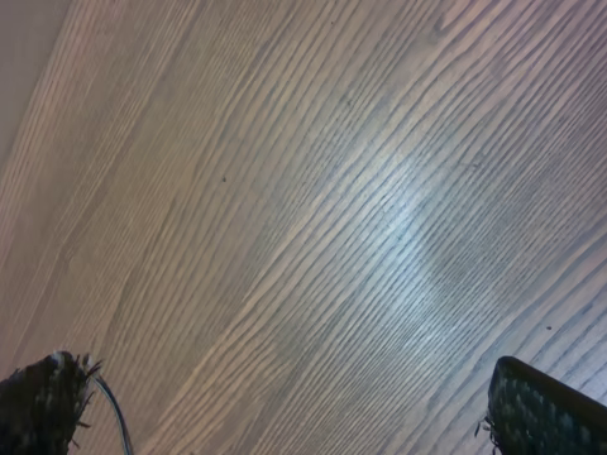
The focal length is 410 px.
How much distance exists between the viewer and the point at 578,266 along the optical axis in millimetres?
267

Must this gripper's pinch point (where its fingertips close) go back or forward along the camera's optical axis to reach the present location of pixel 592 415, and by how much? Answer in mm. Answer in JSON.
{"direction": "back", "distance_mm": 26}

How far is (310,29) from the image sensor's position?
0.337 metres

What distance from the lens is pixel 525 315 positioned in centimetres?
28.0

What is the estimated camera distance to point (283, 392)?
0.358 meters

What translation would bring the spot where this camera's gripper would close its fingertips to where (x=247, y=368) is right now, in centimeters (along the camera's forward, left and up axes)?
(27.7, 4.9, -9.4)

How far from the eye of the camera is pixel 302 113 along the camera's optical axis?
0.342m

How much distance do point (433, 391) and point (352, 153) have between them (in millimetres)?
190

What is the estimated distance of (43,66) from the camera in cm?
47.4

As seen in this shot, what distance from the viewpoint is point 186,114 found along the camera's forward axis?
392mm

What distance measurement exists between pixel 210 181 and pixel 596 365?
0.325 m

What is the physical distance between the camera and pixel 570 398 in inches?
2.91

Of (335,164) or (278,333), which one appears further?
(278,333)

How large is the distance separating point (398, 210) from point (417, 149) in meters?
0.047

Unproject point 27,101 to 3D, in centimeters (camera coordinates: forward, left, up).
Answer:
(48.7, 33.8, 15.4)

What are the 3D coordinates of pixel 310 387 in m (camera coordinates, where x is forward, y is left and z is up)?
(0.347, -0.006, -0.135)

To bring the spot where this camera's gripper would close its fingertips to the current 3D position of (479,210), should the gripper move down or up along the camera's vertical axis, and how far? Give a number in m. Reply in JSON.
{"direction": "up", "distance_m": 0.046}

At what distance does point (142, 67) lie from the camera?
0.412m

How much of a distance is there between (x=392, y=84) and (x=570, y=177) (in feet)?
0.449

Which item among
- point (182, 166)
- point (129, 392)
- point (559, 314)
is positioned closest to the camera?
point (559, 314)

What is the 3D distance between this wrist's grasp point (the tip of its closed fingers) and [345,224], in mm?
241

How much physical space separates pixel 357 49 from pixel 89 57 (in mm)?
309

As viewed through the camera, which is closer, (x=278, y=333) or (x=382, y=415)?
(x=382, y=415)

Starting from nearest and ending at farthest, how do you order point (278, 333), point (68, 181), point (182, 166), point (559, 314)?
point (559, 314) → point (278, 333) → point (182, 166) → point (68, 181)

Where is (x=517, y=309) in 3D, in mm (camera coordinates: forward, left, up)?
(282, -146, -55)

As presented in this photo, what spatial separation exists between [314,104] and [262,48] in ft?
0.239

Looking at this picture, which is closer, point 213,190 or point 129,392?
point 213,190
